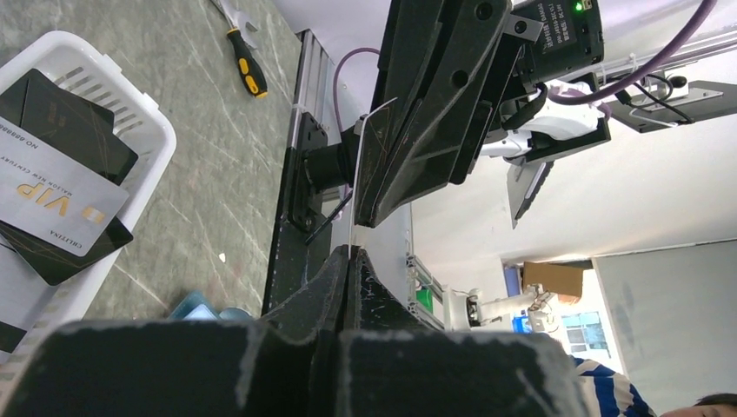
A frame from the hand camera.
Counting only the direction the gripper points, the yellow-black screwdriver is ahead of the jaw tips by 35.0 centimetres.
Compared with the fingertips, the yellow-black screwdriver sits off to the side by 14.3 centimetres left.
